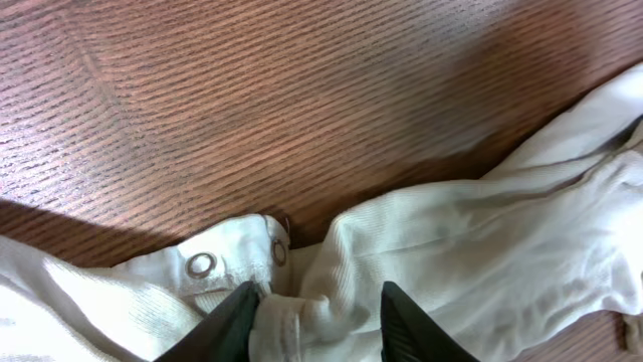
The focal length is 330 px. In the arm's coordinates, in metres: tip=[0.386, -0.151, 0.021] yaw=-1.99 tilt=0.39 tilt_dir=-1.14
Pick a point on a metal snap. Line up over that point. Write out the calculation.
Metal snap: at (195, 273)
Going straight down, the gripper lands at: (299, 257)
Offset right in the picture ≈ -0.037 m
Offset up in the picture ≈ -0.002 m
Picture right, in the arm's axes = (cos(yaw), sin(yaw)) = (cos(-1.99), sin(-1.99)) = (-0.407, -0.913)
Picture up, in the arm's axes = (-sin(yaw), cos(yaw)) = (0.913, -0.407)
Move = offset right × picture right + offset up × picture up = -0.037 × (-0.407, -0.913) + (-0.002) × (0.913, -0.407) = (0.013, 0.035) m
New position = tip + move = (0.386, -0.151) + (0.013, 0.035) = (0.399, -0.116) m
Distance to move = √(0.013² + 0.035²) = 0.037 m
Already lined up (within 0.02 m)? 0.037 ≥ 0.02, so no
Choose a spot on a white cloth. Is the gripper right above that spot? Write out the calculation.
White cloth: at (507, 247)
Going straight down, the gripper lands at: (299, 257)
Offset right in the picture ≈ 0.096 m
Offset up in the picture ≈ -0.004 m
Picture right, in the arm's axes = (cos(yaw), sin(yaw)) = (cos(-1.99), sin(-1.99)) = (-0.407, -0.913)
Picture up, in the arm's axes = (-sin(yaw), cos(yaw)) = (0.913, -0.407)
Move = offset right × picture right + offset up × picture up = 0.096 × (-0.407, -0.913) + (-0.004) × (0.913, -0.407) = (-0.043, -0.086) m
New position = tip + move = (0.386, -0.151) + (-0.043, -0.086) = (0.343, -0.237) m
Distance to move = √((-0.043)² + (-0.086)²) = 0.096 m
Lined up (within 0.02 m)? 0.096 ≥ 0.02, so no
